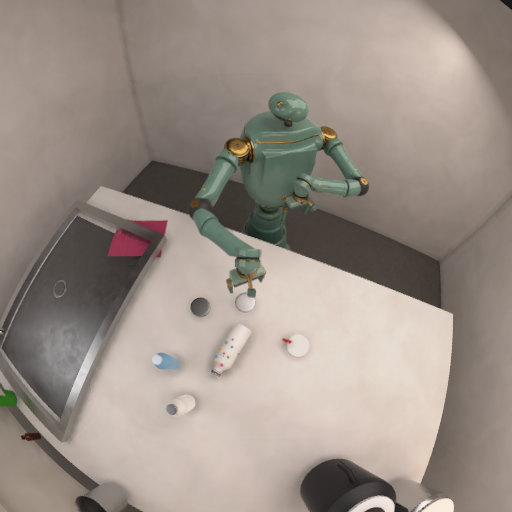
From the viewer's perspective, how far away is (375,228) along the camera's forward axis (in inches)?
94.02

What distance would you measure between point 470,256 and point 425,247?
0.599 m

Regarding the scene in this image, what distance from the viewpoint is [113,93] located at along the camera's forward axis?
5.393ft

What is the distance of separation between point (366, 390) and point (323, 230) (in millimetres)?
1746

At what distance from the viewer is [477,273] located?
155.0cm

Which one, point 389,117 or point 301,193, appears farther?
point 389,117

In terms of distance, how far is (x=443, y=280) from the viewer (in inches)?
83.11

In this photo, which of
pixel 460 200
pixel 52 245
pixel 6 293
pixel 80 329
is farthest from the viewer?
pixel 460 200

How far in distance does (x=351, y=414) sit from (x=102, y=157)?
2932mm

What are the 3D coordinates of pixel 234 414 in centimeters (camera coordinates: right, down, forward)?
(-9.0, 66.4, 82.0)

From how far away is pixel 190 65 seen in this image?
60.02 inches

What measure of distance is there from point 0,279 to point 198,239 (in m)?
1.908

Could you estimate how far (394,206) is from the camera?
203.5cm

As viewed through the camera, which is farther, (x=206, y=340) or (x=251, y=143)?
(x=206, y=340)

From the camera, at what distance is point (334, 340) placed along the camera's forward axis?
100.5 centimetres

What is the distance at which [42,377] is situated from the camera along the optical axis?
745 millimetres

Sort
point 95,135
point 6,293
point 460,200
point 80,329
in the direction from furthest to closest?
point 95,135 → point 460,200 → point 6,293 → point 80,329

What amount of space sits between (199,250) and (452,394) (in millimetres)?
2398

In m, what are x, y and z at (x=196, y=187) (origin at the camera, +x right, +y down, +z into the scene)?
(-0.686, -0.790, 2.555)

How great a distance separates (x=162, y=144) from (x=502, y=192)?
12.252ft

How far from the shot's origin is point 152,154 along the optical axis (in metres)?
2.689

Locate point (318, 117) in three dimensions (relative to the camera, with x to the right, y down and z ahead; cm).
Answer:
(51.2, -113.4, 163.3)

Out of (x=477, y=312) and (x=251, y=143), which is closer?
(x=251, y=143)
